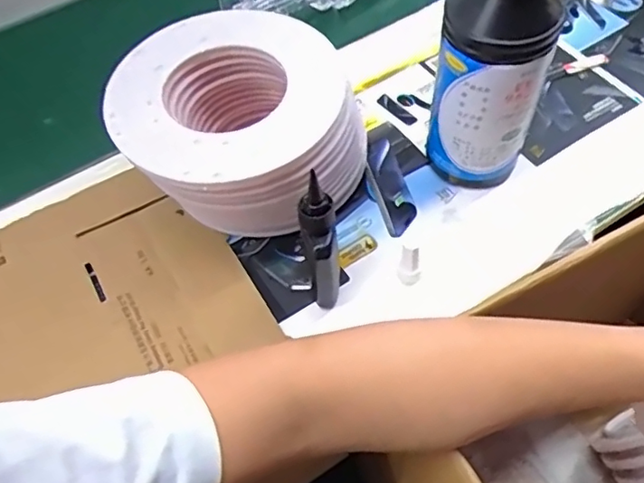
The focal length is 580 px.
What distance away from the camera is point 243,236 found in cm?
52.2

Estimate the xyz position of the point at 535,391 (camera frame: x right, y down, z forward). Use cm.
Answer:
(12.4, 8.7, 33.6)

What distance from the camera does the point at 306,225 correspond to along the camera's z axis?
41.1 centimetres

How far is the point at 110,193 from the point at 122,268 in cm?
8.6

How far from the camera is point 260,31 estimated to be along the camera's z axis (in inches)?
21.26

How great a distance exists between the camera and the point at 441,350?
0.331m

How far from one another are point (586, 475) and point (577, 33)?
53.2 cm

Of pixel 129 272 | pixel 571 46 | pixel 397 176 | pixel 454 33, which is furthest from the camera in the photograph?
pixel 571 46

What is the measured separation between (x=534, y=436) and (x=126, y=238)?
22.20 inches

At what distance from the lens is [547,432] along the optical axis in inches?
29.36

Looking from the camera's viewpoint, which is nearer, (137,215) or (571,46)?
(137,215)

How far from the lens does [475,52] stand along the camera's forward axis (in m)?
0.433

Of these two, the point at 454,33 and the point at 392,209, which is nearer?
the point at 454,33

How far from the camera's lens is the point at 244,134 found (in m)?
0.452

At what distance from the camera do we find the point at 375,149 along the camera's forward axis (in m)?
0.585

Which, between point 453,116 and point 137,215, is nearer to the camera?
point 453,116

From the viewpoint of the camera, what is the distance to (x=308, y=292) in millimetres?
497

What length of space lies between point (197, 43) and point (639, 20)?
0.509m

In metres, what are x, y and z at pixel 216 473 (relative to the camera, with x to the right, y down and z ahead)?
(-0.054, 0.120, 0.297)

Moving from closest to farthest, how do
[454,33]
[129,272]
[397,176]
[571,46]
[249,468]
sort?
[249,468] < [454,33] < [129,272] < [397,176] < [571,46]

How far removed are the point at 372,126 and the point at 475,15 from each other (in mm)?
187

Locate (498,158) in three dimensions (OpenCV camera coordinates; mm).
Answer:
(156, -73, 508)

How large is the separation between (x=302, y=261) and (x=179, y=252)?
0.113 metres
